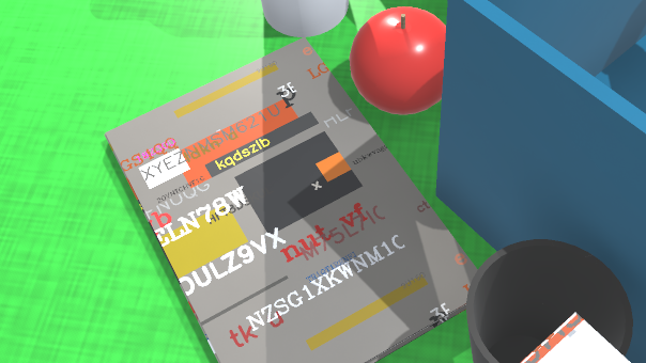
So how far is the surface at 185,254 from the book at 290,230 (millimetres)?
about 61 millimeters
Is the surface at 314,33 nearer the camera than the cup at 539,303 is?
no
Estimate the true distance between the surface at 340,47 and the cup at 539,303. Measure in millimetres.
about 228 millimeters
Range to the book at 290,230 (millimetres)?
about 456 millimeters
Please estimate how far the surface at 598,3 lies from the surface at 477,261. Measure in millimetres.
about 154 millimeters
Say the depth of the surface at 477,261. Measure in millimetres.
about 447 millimeters
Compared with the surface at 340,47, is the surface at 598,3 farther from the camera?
no
